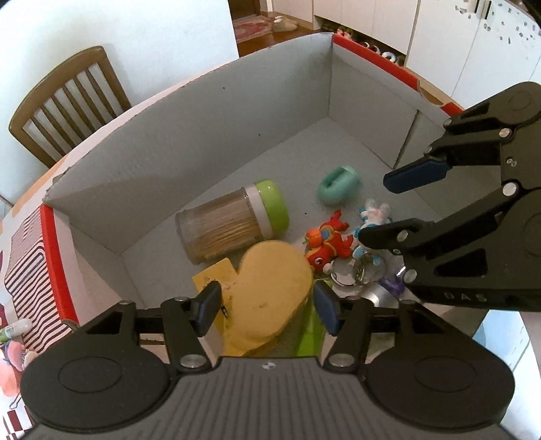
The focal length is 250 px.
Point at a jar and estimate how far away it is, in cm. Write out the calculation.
Pixel: (235, 220)
Edges: (181, 241), (284, 203)
Size in pixels = √((284 − 181)² + (241 − 203)²) = 110 px
Actual size ≈ 7.9 cm
Depth = focal length × actual size ÷ size in pixels = 250 × 7.9 ÷ 110 = 18.0 cm
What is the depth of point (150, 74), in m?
0.812
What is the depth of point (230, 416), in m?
0.041
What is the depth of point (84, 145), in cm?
30.4
